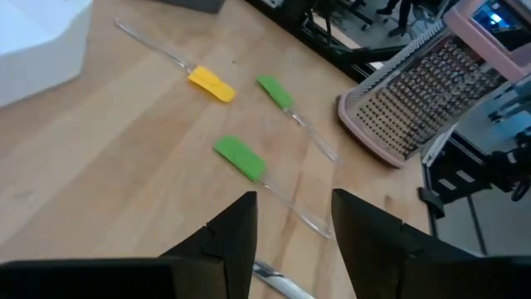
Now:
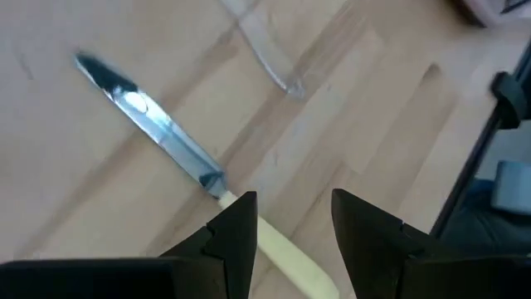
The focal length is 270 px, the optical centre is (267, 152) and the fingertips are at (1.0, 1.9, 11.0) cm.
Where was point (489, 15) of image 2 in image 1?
[398, 163]
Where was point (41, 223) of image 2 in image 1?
out of view
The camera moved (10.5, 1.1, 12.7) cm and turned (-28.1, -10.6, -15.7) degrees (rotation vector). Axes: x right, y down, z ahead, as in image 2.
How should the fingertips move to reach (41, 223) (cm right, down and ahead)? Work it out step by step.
In image 1: out of view, so can't triangulate
Estimated depth ≈ 13.1 cm
Right of the camera ≈ -11.2 cm
Down from the camera ≈ 3.5 cm
From the fingertips = (right, down, depth) - fingertips = (-11.2, 3.5, 13.1) - (1.0, 1.9, 11.0) = (-12.2, 1.6, 2.1) cm
Between the fingers? no
